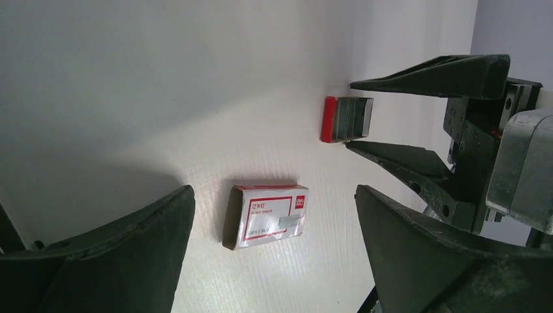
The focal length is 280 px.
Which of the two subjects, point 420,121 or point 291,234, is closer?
point 291,234

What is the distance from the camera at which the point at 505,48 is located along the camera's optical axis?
0.566 m

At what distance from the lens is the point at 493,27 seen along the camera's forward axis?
563 millimetres

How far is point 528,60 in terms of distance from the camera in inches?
21.74

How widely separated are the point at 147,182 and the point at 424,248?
0.119 m

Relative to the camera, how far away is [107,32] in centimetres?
11.0

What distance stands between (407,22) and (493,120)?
0.189 meters

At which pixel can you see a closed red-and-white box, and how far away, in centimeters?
(267, 215), 18.6 centimeters

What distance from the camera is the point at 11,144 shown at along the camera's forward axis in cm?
9.6

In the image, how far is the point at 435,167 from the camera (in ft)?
0.695

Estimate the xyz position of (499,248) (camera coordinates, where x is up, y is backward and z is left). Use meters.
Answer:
(-0.021, -0.065, -0.051)

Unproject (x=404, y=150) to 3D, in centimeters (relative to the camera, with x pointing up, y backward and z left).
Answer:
(0.7, -24.1, -10.8)

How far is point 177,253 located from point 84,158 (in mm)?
55

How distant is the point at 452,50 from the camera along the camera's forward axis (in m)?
0.479

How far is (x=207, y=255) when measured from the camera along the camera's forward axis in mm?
172

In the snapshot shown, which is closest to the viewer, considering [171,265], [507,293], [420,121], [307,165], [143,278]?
[507,293]

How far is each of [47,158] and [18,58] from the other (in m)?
0.035

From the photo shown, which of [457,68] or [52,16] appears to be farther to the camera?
[457,68]
